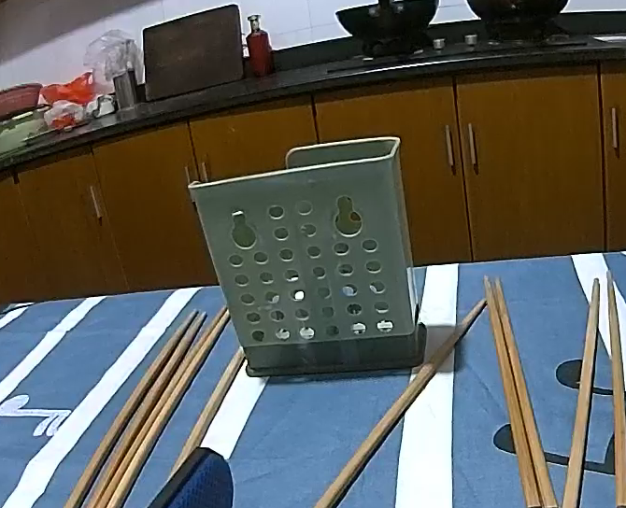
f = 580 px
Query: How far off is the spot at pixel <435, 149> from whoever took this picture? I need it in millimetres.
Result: Close to 1506 millimetres.
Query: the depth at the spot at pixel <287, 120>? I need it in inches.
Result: The depth is 62.2 inches.
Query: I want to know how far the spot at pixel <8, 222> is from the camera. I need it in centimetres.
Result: Somewhere near 186.2 centimetres.
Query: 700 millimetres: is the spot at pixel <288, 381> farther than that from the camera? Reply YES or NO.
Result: NO
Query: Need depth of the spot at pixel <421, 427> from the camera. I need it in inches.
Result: It's about 12.7 inches away.
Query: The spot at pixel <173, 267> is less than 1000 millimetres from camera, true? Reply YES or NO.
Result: NO
